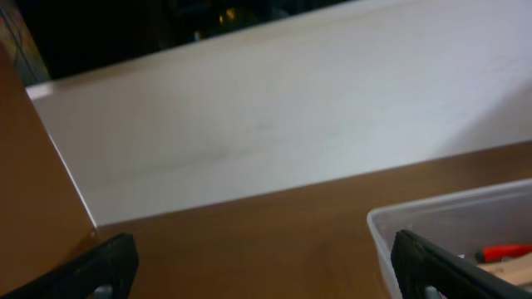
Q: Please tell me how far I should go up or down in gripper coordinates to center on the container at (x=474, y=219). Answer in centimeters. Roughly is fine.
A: 17 cm down
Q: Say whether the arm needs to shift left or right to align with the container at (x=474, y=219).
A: right
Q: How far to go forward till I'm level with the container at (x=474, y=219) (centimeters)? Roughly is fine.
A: about 21 cm
